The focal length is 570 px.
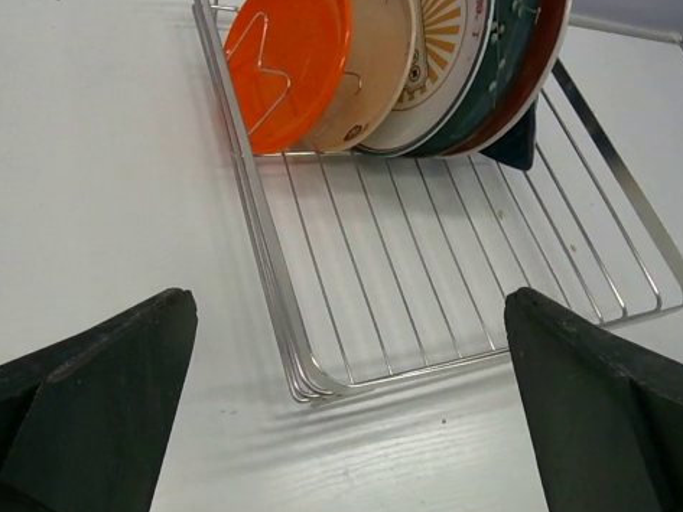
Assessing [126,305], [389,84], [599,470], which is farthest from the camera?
[389,84]

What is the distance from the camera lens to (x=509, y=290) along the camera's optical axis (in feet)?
1.570

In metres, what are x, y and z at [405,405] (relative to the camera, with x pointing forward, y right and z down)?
(0.399, 0.045, 0.105)

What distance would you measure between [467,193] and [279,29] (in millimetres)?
221

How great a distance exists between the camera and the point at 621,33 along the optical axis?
0.796 metres

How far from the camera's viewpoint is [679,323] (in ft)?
1.725

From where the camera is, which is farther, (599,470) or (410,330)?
(410,330)

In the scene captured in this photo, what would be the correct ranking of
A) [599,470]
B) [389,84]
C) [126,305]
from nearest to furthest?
[599,470]
[126,305]
[389,84]

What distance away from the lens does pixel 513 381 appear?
1.433 ft

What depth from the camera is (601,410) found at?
0.293ft

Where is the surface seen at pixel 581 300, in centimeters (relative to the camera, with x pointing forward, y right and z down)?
(49.9, 21.7, 4.0)

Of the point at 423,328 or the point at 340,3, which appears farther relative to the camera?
the point at 423,328

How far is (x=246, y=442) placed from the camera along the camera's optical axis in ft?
1.168

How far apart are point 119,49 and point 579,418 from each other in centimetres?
48.3

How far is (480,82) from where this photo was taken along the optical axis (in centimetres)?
38.0

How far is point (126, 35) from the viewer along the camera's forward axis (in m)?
0.485

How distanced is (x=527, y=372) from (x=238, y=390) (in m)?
0.269

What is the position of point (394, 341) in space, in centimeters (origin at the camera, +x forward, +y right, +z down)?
(42.2, 4.0, 6.3)

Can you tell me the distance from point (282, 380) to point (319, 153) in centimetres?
18.4

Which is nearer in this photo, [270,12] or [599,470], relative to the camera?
[599,470]

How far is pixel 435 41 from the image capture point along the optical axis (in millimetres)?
403

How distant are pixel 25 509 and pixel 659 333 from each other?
21.62 inches

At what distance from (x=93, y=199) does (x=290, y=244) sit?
0.142m
